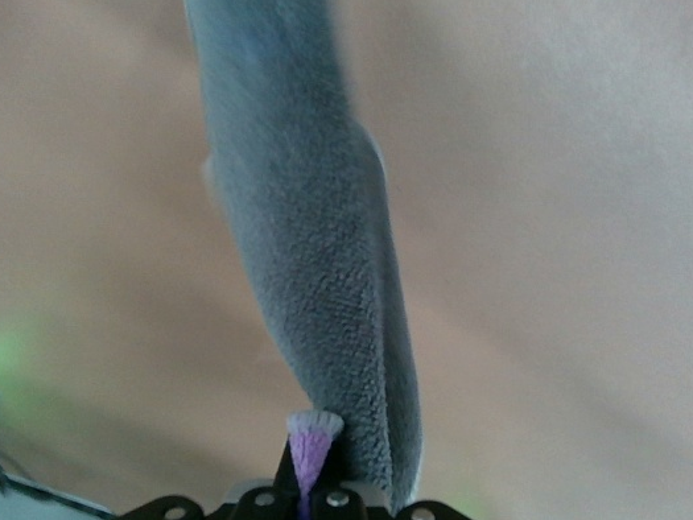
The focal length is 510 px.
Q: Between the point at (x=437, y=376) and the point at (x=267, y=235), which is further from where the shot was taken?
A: The point at (x=437, y=376)
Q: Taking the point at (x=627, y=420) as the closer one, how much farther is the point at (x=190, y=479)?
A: About 11.3 cm
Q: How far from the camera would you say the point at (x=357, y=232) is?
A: About 20.2 cm
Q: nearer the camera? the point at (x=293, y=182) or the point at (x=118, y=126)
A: The point at (x=293, y=182)
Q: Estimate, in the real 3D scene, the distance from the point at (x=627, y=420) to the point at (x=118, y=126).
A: About 62.1 cm
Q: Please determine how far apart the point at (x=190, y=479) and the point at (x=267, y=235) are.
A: About 63.1 cm
